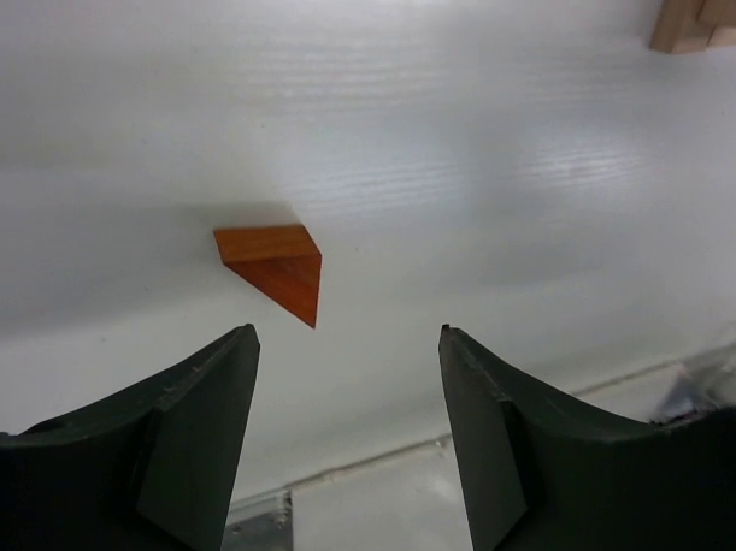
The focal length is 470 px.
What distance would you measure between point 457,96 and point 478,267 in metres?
0.11

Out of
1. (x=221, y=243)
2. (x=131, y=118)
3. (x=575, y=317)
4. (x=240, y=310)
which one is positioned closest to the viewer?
(x=131, y=118)

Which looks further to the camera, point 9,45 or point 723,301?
point 723,301

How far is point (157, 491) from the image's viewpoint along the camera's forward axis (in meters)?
0.08

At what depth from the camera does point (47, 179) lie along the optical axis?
172mm

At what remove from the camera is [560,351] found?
37.9 cm

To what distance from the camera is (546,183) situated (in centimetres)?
27.0

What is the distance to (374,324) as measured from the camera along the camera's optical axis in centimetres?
27.9

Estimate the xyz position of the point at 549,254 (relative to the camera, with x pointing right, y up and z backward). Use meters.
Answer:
(0.118, 0.014, -0.307)

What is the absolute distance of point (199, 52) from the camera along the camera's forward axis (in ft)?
0.55

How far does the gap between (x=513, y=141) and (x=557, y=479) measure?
218mm

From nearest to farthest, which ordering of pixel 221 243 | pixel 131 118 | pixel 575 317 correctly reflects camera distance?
pixel 131 118
pixel 221 243
pixel 575 317

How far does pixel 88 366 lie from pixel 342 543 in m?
0.28

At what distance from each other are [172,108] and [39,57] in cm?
4.2

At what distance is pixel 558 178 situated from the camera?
272 mm

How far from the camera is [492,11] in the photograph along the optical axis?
0.20 meters

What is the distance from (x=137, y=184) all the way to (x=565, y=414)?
0.572ft

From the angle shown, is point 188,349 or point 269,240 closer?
point 269,240

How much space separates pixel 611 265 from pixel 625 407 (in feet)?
0.70

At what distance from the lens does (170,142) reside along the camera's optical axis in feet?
0.59

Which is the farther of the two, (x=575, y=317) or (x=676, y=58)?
(x=575, y=317)

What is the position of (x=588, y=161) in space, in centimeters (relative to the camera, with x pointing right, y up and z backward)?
(12.9, 6.6, -27.4)

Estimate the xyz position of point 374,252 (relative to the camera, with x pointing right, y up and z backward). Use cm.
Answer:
(0.3, 1.2, -25.0)
